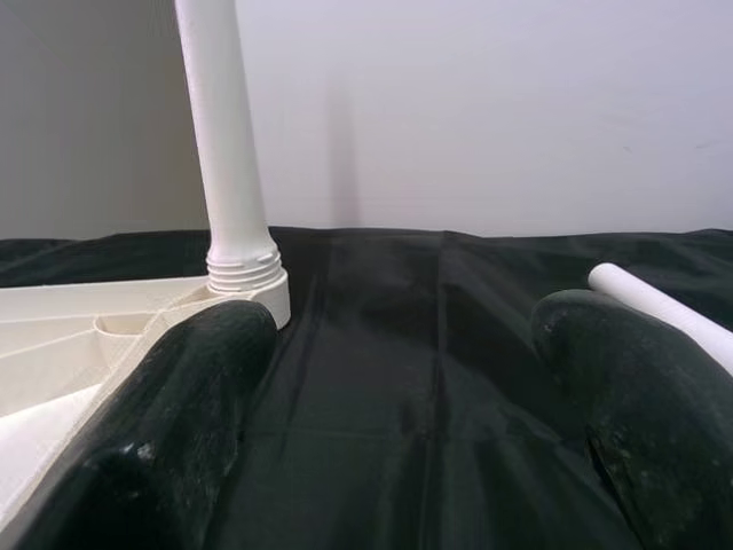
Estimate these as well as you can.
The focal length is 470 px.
Query: camera distance: the point at (435, 48) less than the point at (462, 526)? Yes or no?
Result: No
